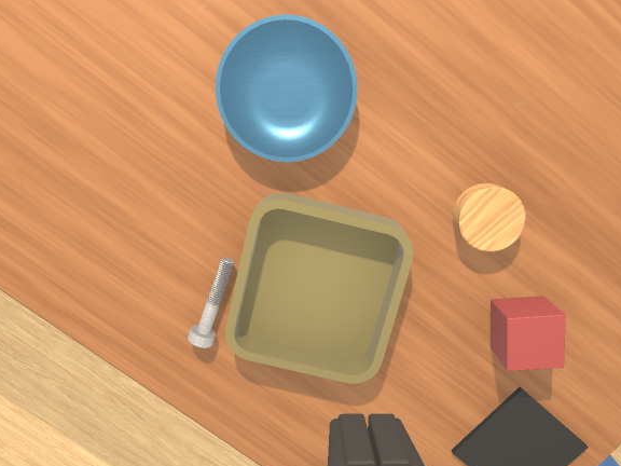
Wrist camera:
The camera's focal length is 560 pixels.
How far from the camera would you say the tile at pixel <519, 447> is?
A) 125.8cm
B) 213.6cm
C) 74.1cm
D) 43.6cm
D) 43.6cm
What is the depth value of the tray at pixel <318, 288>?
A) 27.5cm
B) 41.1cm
B) 41.1cm
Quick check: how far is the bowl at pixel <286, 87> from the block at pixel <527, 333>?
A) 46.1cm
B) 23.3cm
B) 23.3cm
